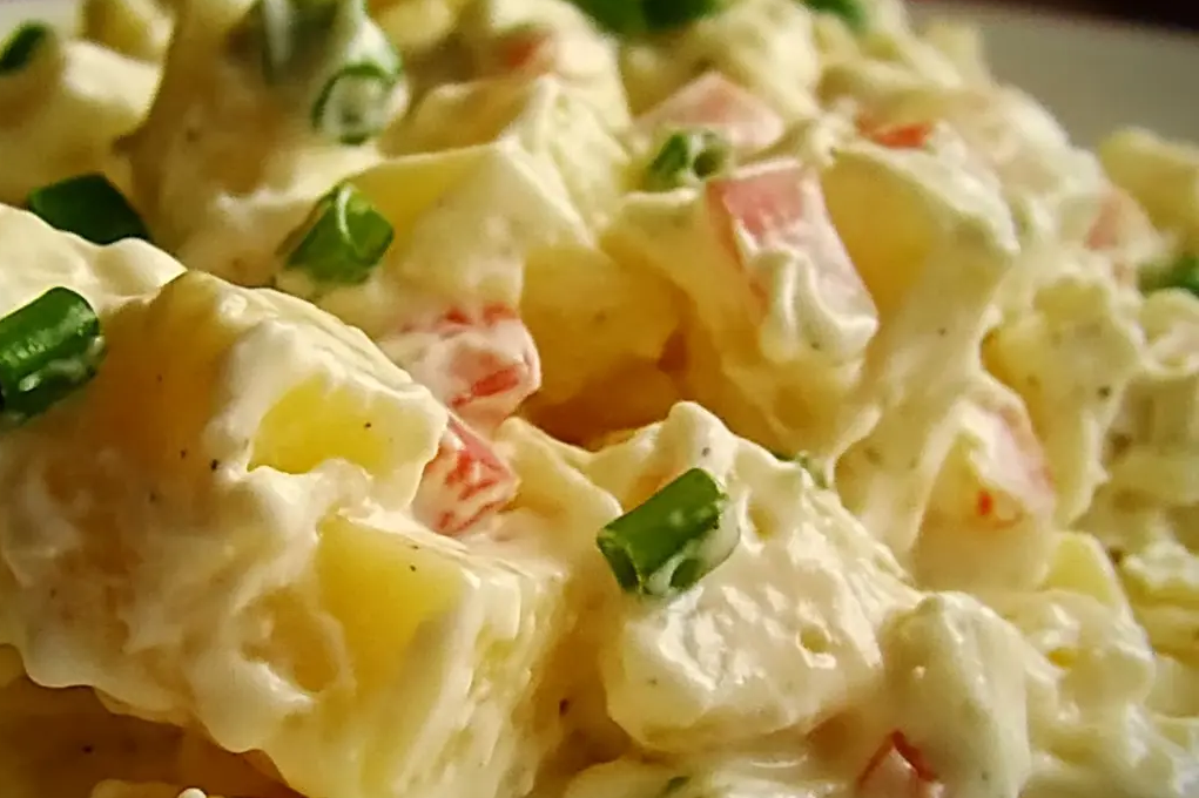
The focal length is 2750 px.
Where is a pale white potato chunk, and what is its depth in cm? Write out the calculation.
Position in the image: (746, 606)
Edge pixels: (714, 417), (758, 738)
Span in pixels = sqrt((758 - 714)^2 + (738 - 417)^2) = 324 px
Physical span: about 2.0 cm
Distance = focal length * physical span / span in pixels = 2750 * 2.0 / 324 = 17.0 cm
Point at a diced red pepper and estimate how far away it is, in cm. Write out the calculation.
Position in the image: (792, 224)
Edge pixels: (735, 174), (876, 311)
Span in pixels = sqrt((876 - 735)^2 + (311 - 174)^2) = 197 px
Physical span: about 1.3 cm
Distance = focal length * physical span / span in pixels = 2750 * 1.3 / 197 = 18.1 cm
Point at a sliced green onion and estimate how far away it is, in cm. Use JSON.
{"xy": [34, 353], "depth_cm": 16.4}
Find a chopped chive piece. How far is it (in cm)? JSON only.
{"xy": [325, 55], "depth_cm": 19.6}
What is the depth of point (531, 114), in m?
0.195
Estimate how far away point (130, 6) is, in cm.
23.4
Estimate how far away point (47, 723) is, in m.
0.174
